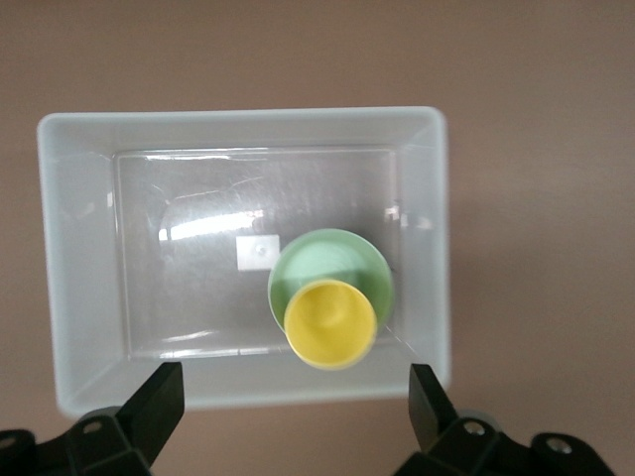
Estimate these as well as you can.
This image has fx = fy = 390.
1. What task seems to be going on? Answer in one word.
Sorting
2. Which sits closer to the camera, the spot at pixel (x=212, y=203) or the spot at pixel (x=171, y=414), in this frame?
The spot at pixel (x=171, y=414).
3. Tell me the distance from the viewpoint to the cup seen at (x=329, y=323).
365 mm.
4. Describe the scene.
A translucent whitish plastic bin sits on a plain brown surface, seen from above. Inside it are a round light green container and a smaller yellow cup that overlaps it. Two black gripper fingers reach in from the bottom of the view.
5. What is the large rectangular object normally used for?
It is normally used for holding or storing things.
